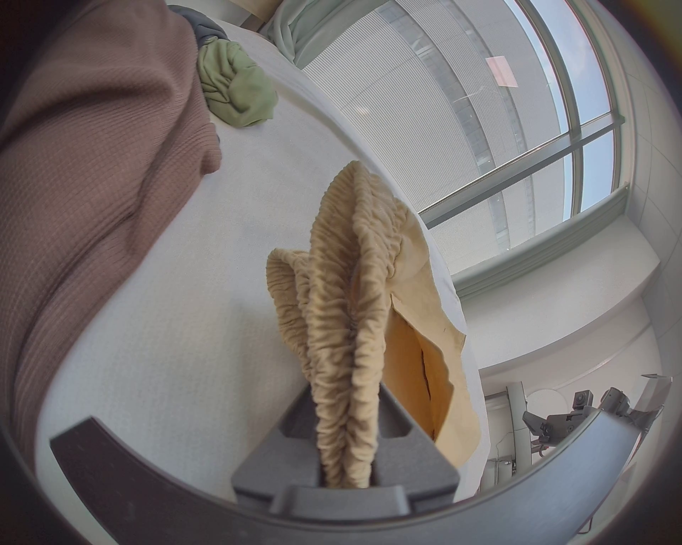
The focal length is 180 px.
- the spot at [192, 258] range from camera: 3 in
- which nearer the spot at [212, 230] or the spot at [484, 312]: The spot at [212, 230]
- depth difference (the spot at [331, 148] farther than the spot at [188, 159]): 9 in
- range the spot at [192, 258] to the spot at [188, 159]: 2 in
- distance from camera to the spot at [256, 153]: 5 in
- the spot at [265, 173] depth value: 5 in
- the spot at [212, 230] / the spot at [256, 153] distance: 4 in
